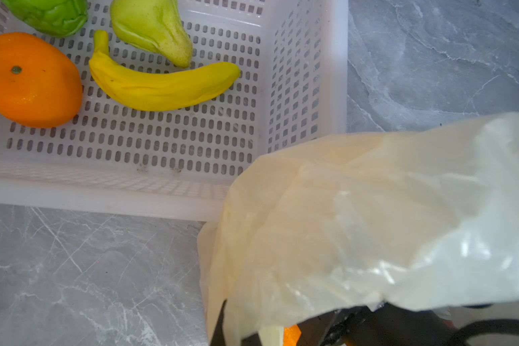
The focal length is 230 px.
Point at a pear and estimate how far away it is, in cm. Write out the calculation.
Pixel: (152, 20)
Opposite edges: (112, 27), (183, 27)
Apparent size = 183 - 112 = 71 px
Physical size ~ 6.6 cm
Depth = focal length * physical size / apparent size = 230 * 6.6 / 71 = 21.4 cm
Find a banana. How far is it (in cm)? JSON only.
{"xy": [159, 87], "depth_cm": 22.4}
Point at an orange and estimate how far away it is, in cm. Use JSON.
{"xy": [26, 80], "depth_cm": 19.0}
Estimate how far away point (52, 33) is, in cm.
22.8
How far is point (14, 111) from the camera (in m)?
0.192
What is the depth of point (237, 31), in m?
0.281
